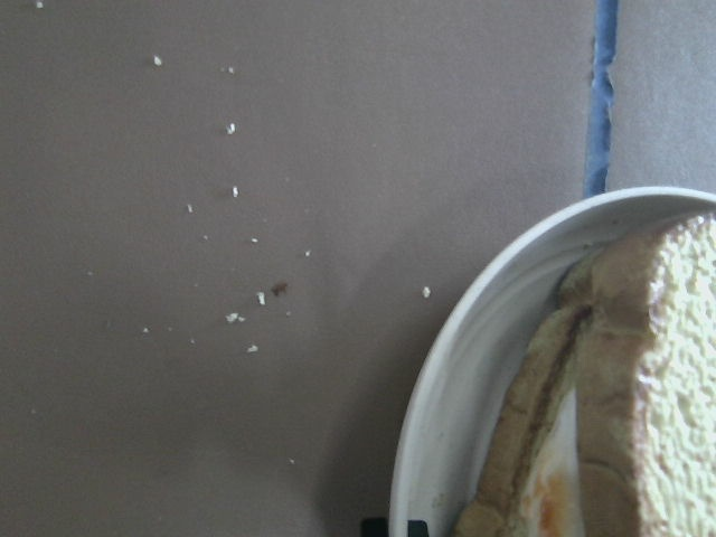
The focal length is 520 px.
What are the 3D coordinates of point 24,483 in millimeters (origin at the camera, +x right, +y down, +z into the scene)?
(-93, 59, 144)

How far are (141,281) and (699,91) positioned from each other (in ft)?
0.706

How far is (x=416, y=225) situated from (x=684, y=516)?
10.5cm

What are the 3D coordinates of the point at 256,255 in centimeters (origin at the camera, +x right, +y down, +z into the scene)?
(-3.1, -0.5, 16.0)

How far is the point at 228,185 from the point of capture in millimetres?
158

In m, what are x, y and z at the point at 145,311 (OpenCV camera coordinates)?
(-0.062, 0.012, 0.152)

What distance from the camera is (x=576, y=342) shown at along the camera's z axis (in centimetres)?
14.2

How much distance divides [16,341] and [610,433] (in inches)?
6.13

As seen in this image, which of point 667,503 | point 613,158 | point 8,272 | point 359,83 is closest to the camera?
point 667,503

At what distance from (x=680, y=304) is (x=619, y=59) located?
0.113 m

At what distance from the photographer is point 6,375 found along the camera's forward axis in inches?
5.64

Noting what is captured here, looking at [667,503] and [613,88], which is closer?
[667,503]

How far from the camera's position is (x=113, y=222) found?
15.1 centimetres

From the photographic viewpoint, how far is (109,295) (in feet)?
0.491

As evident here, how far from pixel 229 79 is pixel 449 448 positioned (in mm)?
132

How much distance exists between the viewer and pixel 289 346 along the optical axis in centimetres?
16.1

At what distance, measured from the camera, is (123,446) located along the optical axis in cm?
15.0

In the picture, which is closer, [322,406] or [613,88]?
[322,406]

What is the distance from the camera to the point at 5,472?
143 millimetres

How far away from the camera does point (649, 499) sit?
11.2 cm

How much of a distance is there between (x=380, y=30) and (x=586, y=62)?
0.078m

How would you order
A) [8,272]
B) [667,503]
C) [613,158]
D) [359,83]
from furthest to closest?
[613,158] > [359,83] > [8,272] > [667,503]
